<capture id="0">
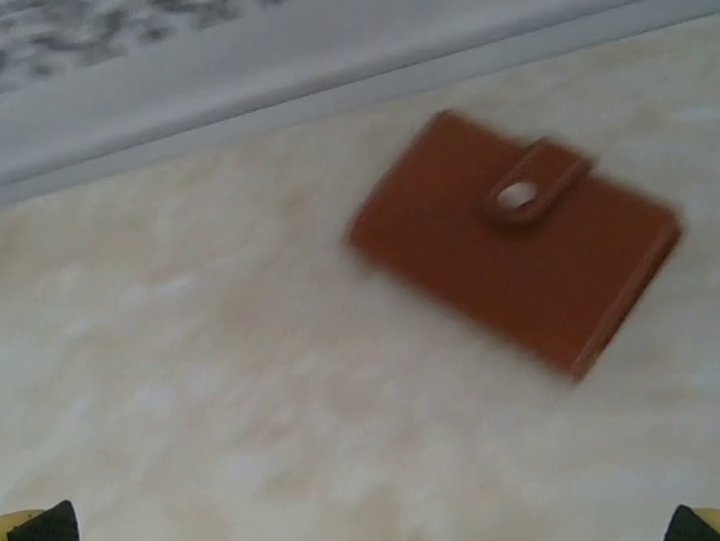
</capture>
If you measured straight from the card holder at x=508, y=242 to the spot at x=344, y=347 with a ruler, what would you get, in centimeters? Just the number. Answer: 7.4
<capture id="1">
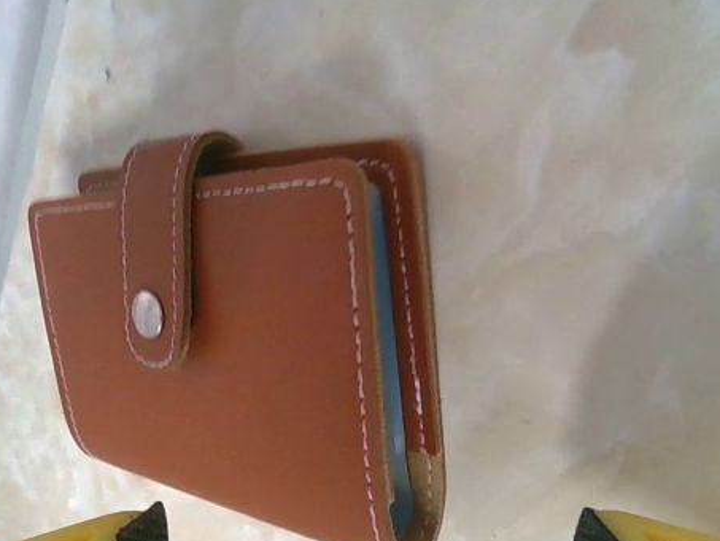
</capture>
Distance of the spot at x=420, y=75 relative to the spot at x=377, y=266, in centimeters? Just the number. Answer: 3.3
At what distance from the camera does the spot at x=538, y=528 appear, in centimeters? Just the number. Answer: 10.9
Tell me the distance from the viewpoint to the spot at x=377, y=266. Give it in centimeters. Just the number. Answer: 10.8
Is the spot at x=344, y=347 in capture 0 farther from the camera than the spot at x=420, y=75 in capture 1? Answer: Yes.
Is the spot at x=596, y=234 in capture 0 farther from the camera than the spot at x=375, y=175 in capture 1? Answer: Yes.
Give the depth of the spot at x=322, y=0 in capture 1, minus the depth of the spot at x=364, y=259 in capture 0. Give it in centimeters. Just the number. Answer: -14.7
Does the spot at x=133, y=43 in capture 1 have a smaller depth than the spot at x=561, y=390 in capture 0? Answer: Yes.
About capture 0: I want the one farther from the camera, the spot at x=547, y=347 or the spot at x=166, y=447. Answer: spot at x=166, y=447
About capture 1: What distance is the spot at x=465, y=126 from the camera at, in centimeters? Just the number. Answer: 10.3
